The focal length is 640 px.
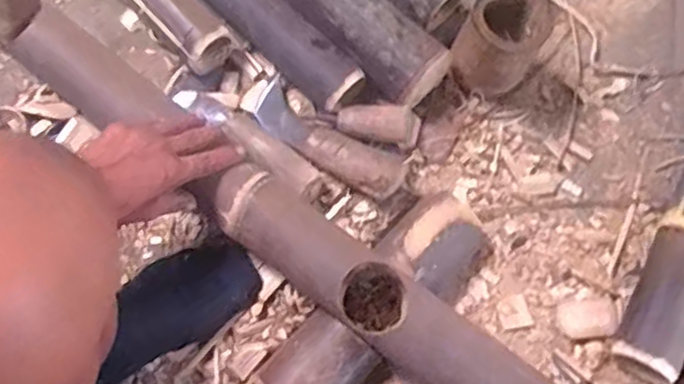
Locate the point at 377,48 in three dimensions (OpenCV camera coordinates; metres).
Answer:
(0.039, -0.161, 0.711)

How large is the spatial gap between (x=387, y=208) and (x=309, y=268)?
14.6 cm

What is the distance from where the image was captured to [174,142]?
61.5 cm

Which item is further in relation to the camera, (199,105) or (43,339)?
(199,105)

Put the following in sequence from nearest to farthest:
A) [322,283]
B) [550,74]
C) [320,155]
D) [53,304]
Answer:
[53,304] < [322,283] < [320,155] < [550,74]

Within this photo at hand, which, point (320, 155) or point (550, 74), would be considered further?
point (550, 74)

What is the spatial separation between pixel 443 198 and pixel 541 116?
0.180 m

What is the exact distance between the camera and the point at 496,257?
28.48 inches

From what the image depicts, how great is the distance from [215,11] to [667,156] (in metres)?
0.561

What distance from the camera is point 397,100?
2.341 feet

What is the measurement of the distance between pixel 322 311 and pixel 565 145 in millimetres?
346

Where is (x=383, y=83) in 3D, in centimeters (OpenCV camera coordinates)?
(4.7, -12.3, 71.8)

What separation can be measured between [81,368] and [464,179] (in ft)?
1.842

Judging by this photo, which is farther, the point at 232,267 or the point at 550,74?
the point at 550,74

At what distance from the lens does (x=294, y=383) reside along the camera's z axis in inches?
24.77

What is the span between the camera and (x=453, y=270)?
0.692 metres

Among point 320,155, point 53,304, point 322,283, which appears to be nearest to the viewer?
point 53,304

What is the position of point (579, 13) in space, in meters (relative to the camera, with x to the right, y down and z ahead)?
(0.302, -0.228, 0.811)

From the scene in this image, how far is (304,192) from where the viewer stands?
2.239 feet

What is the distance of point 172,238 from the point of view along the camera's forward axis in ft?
2.325

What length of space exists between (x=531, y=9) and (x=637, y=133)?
0.203 meters

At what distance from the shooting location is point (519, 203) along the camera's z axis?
736 mm

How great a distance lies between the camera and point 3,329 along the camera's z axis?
216 mm
